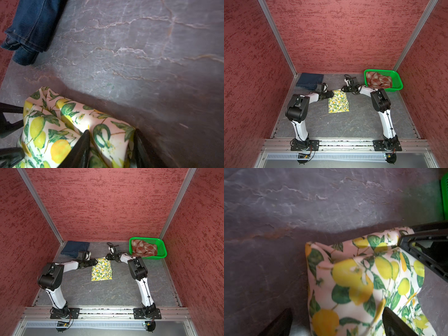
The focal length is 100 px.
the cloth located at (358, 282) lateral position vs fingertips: 18 mm to the right
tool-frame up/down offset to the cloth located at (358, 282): 30 mm up
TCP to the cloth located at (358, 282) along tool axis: 5 mm
